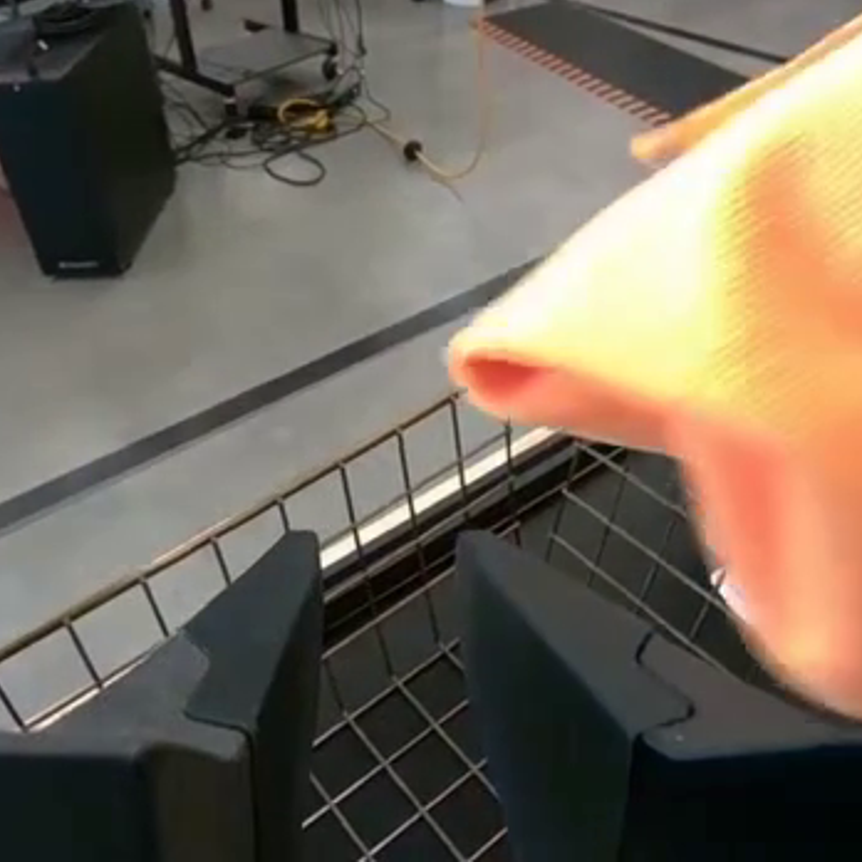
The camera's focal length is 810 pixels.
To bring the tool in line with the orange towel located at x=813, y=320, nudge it right.
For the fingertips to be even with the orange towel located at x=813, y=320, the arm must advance 0.053 m.
